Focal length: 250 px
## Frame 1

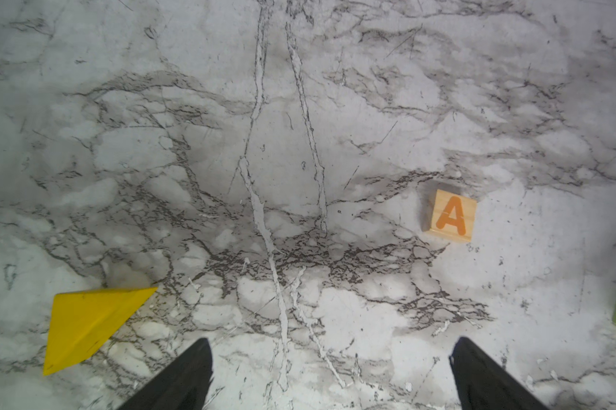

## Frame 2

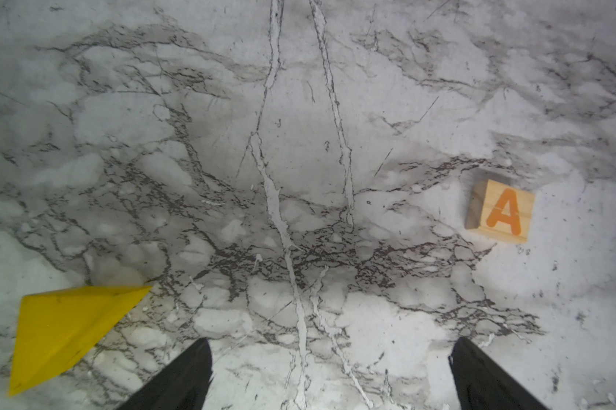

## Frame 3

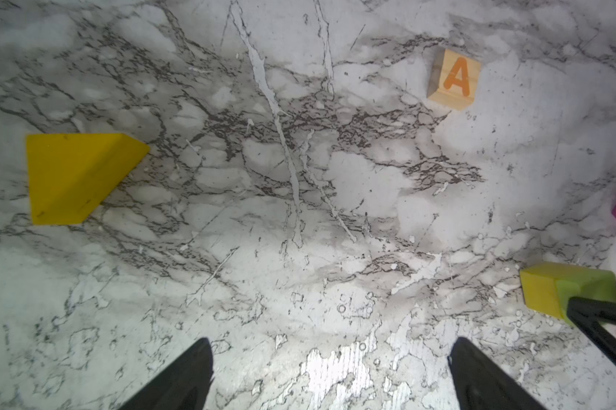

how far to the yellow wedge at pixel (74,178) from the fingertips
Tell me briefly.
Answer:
Looks like 14.4 centimetres.
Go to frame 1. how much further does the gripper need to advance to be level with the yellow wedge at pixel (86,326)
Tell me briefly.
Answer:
Something like 3.8 centimetres.
